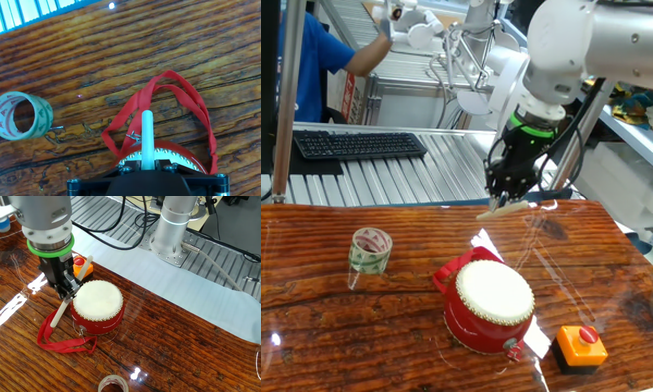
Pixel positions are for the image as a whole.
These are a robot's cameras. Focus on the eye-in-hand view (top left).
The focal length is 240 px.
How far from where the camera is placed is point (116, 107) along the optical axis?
0.49 m

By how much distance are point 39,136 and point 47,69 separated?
135 mm

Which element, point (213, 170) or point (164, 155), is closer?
point (164, 155)

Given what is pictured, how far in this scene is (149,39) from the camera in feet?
1.63

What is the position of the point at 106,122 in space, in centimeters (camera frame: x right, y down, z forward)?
(-4.7, 4.8, 49.1)

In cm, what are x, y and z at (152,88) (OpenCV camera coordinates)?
(4.0, -1.8, 46.0)

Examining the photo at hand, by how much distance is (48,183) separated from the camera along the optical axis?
493 millimetres

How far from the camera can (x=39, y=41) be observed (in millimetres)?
526

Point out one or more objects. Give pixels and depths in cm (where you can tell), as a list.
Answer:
- strap [191, 106]: 46.1 cm
- drumstick [147, 138]

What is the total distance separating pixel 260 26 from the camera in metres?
0.47

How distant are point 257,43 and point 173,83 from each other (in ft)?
0.59

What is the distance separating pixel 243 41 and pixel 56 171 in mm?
447

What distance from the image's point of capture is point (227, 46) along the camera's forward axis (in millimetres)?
475

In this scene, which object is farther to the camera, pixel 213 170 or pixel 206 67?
pixel 206 67

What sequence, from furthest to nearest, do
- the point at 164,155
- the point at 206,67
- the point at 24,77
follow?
the point at 24,77 > the point at 206,67 > the point at 164,155

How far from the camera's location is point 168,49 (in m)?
0.49

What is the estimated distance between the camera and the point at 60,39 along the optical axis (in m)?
0.52

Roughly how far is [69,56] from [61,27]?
0.204 feet
